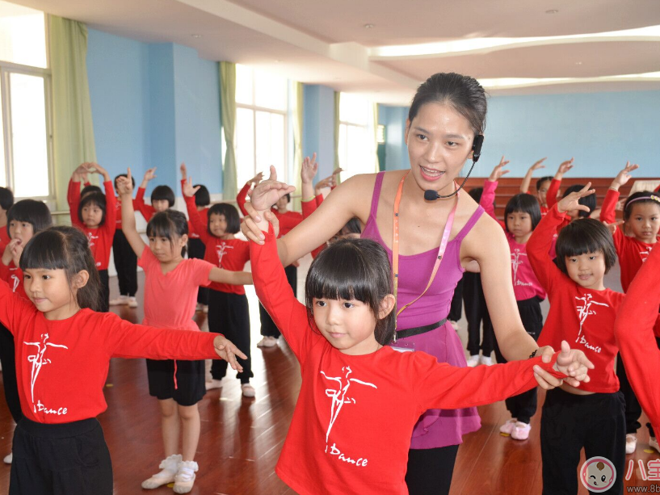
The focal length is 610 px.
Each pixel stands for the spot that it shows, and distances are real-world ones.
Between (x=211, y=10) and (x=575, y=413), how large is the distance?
248 inches

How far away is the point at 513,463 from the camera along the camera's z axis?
2.98 m

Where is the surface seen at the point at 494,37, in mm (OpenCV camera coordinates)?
(2701, -3445, 10056)

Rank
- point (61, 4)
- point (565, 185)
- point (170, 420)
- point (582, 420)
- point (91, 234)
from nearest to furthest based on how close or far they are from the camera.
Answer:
point (582, 420) < point (170, 420) < point (91, 234) < point (61, 4) < point (565, 185)

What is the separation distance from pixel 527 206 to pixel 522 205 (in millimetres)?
36

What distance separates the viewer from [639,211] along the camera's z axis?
3.21m

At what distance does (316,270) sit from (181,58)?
831 centimetres

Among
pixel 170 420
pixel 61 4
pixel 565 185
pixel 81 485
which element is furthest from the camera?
pixel 565 185

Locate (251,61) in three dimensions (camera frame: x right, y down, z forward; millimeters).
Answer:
(-1329, -3150, 10311)

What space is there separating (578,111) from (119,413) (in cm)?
1677

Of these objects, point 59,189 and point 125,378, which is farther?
point 59,189

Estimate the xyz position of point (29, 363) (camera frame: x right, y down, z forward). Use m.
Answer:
(-0.89, 0.34, 1.78)

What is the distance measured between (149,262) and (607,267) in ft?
6.58

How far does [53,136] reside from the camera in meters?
7.20

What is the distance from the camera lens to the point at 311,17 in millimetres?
8293

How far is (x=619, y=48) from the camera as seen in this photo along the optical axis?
10.5 metres

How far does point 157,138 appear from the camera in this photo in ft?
29.1

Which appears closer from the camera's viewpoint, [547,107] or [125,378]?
[125,378]

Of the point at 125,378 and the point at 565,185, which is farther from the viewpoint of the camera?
the point at 565,185

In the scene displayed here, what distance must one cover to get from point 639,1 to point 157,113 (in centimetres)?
655

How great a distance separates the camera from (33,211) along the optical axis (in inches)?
112

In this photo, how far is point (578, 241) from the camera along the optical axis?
7.67 ft

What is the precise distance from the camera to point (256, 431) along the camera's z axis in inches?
129
